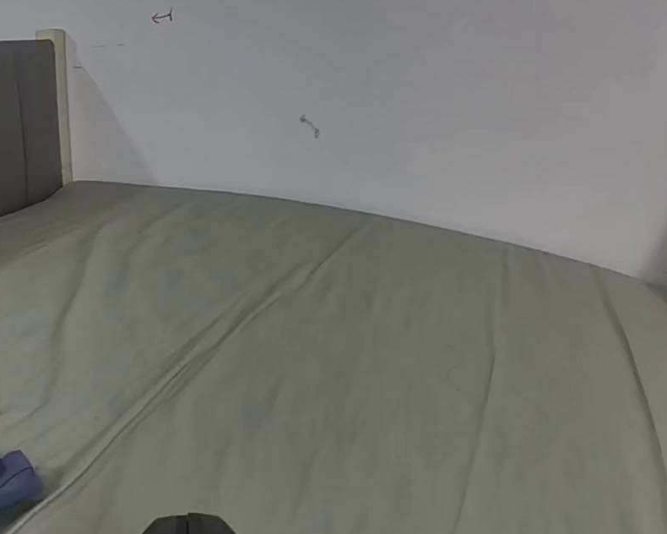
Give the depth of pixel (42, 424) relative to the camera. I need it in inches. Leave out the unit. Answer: 12.6
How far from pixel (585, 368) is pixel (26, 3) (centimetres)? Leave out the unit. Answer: 134.2
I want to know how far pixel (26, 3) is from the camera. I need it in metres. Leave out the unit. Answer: 0.904
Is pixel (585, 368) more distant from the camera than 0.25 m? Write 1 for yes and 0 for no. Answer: 1
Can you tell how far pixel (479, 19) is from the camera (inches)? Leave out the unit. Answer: 34.2
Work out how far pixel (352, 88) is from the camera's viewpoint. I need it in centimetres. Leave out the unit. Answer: 94.9
